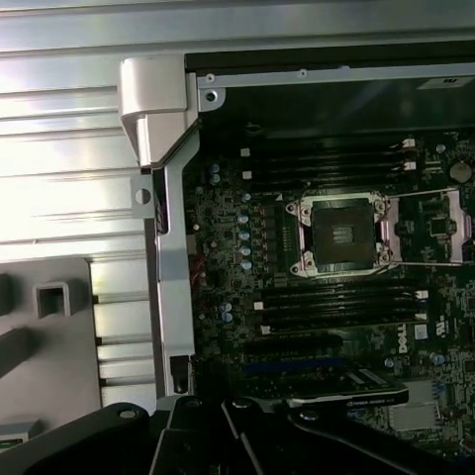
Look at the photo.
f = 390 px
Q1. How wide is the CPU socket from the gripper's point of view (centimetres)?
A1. I'd estimate 8.6 cm.

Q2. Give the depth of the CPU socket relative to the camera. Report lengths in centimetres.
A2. I'd say 35.7 cm.

